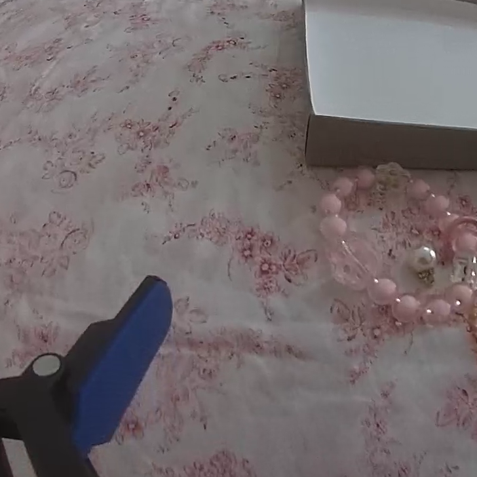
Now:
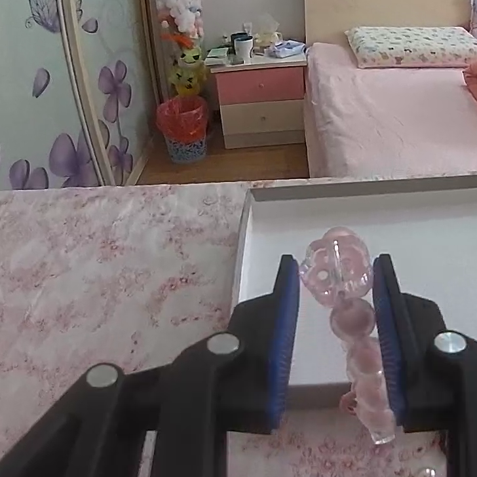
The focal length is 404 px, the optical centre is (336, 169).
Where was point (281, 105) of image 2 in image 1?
out of view
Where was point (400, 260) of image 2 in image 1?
[460, 55]
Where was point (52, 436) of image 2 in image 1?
on the gripper
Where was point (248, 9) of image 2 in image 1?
out of view
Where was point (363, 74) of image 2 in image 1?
out of view
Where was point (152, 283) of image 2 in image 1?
[193, 47]
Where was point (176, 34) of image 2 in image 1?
out of view
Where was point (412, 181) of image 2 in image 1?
out of view
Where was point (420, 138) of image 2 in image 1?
hidden
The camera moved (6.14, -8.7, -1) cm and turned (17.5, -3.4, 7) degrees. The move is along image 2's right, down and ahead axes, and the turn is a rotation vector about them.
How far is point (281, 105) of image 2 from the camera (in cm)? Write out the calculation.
Match in image 1: out of view, so can't triangulate
Depth by eye ~ 196.4 cm
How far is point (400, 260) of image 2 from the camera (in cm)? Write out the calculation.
Match in image 1: (460, 55)
Lens distortion: too large to triangulate
Depth by eye ~ 33.4 cm
